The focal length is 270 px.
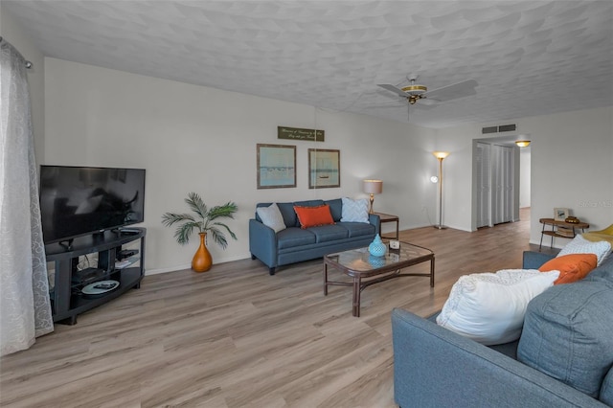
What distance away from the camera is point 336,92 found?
4.04 meters

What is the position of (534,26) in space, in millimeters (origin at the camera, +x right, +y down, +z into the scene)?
(1887, -1468, 2268)

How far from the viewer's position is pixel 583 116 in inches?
186

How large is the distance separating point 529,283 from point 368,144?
4727 millimetres

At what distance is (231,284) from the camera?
329 centimetres

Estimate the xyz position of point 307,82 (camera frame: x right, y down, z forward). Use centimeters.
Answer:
(2, -161, 364)

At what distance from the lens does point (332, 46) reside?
2643mm

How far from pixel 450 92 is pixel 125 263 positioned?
4.43 m

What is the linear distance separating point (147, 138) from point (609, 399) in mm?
4244

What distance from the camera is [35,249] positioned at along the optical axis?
2129 mm

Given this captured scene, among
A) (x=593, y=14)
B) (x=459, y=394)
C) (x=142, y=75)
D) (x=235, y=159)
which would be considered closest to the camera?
(x=459, y=394)

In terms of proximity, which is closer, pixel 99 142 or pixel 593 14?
pixel 593 14

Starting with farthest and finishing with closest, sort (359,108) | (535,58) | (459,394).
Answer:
(359,108)
(535,58)
(459,394)

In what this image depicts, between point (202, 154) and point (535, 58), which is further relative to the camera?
point (202, 154)

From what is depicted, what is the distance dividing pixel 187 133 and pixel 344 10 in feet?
8.55

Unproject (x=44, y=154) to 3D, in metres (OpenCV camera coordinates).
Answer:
(-2.82, -0.53, 2.96)

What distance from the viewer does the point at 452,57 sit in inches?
112

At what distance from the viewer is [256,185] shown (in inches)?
171

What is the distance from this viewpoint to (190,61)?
3.03 m

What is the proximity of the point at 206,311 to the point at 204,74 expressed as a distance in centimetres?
275

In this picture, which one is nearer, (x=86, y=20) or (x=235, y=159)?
(x=86, y=20)

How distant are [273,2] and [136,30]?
1320 millimetres

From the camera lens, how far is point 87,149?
10.4 ft
